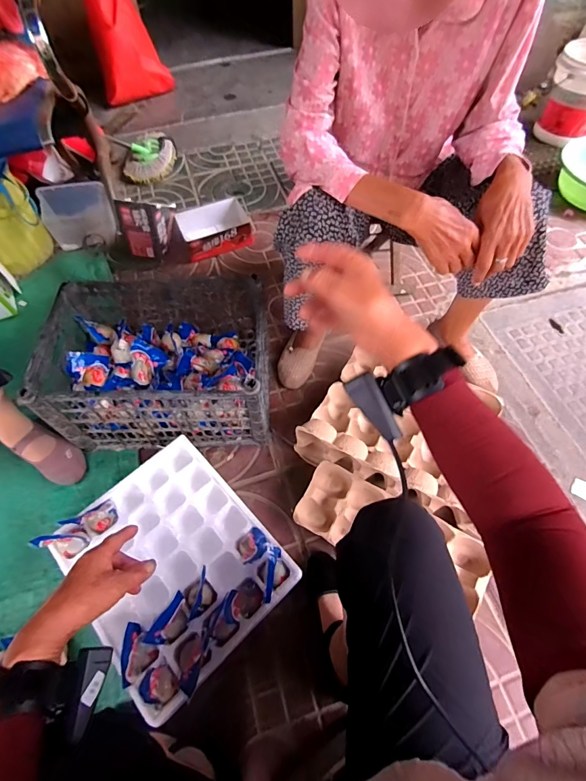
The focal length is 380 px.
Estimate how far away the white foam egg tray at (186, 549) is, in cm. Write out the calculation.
Opposite edges: (98, 638), (250, 509)
Real span ≈ 36.3 cm
Apparent span = √((250 - 98)² + (638 - 509)²) = 199 px
Distance = focal length × real span / apparent span = 380 × 36.3 / 199 = 69.3 cm
